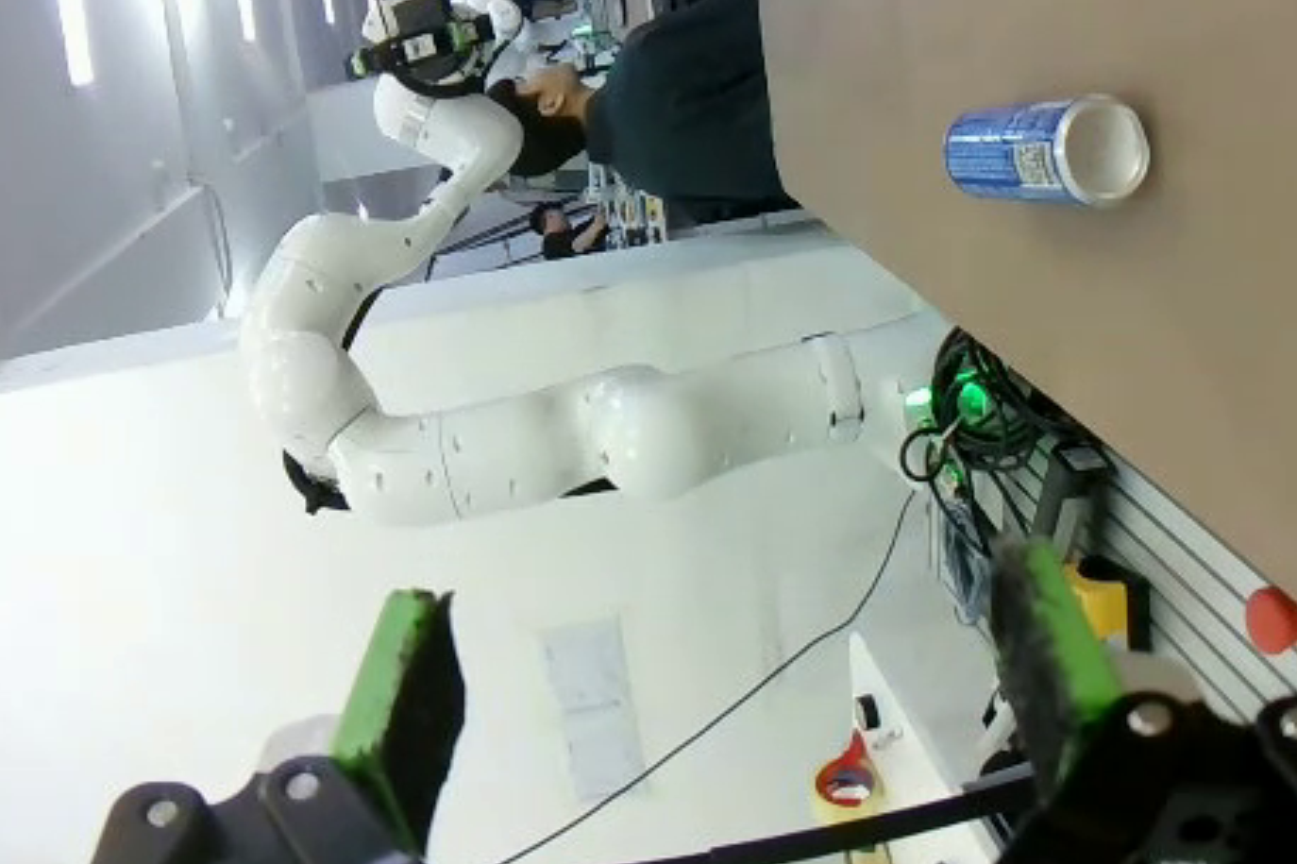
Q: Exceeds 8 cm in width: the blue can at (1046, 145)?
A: no
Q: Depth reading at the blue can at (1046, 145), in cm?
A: 45.5
